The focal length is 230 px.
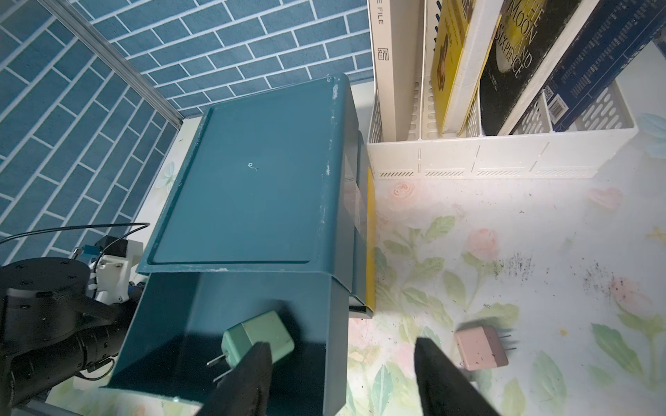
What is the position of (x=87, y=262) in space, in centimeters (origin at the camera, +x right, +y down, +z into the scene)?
(-26.8, 4.9, 25.3)

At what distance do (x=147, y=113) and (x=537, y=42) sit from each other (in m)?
0.896

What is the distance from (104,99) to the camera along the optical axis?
59.2 cm

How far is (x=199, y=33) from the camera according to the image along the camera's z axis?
23.61 inches

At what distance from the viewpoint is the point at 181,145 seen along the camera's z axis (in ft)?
2.381

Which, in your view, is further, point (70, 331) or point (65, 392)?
point (65, 392)

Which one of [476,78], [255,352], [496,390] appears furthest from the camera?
[476,78]

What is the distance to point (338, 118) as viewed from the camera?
0.736 feet

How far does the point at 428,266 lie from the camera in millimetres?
358

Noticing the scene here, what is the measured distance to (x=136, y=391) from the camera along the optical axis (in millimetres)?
186

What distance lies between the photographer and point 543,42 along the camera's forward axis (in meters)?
0.293

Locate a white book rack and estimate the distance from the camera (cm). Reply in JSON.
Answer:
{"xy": [468, 158], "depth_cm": 36.3}

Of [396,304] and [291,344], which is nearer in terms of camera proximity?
[291,344]

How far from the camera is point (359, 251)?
0.259 meters

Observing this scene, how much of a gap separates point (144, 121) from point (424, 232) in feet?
2.640

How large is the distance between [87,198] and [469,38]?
0.844 meters

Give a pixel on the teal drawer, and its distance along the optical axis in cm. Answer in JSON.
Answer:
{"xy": [252, 180], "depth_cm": 22.3}

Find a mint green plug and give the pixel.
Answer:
(257, 338)

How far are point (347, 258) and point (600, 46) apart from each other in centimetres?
43.1

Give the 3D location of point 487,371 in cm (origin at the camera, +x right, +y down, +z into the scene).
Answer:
(18.9, 18.1, 28.7)
